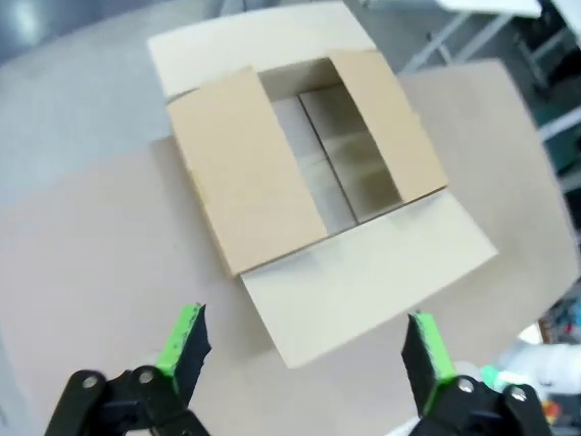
Question: At what distance from the camera does the point at (305, 55) appear?
(A) 0.514 metres
(B) 0.366 metres
Answer: (A)

Question: In terms of distance to the camera, which is greater: the point at (518, 187) or the point at (423, 42)?
(A) the point at (518, 187)
(B) the point at (423, 42)
Answer: (B)

Question: What's the range from the camera to the point at (383, 22)?
(A) 4.827 metres
(B) 1.846 metres
(C) 2.985 metres
Answer: (B)

